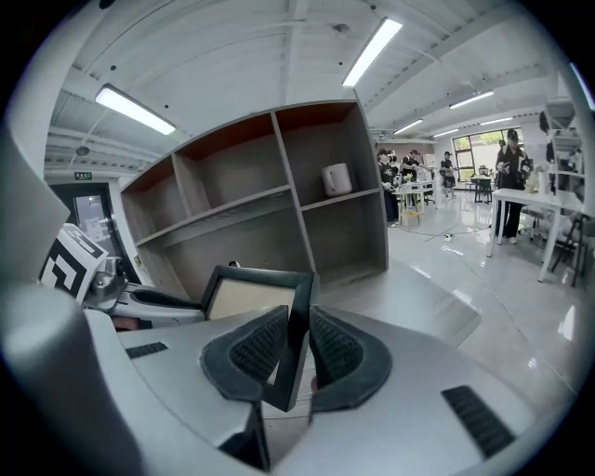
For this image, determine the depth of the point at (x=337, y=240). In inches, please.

It's 21 in away.

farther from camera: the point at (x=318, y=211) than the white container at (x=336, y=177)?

yes

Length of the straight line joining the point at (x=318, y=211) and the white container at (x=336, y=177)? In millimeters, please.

I'd say 150 mm.

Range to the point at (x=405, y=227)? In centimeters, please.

The point at (x=405, y=227) sits about 266 cm away.

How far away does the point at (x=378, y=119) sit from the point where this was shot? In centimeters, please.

I'd say 285 cm.

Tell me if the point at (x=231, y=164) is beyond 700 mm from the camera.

no

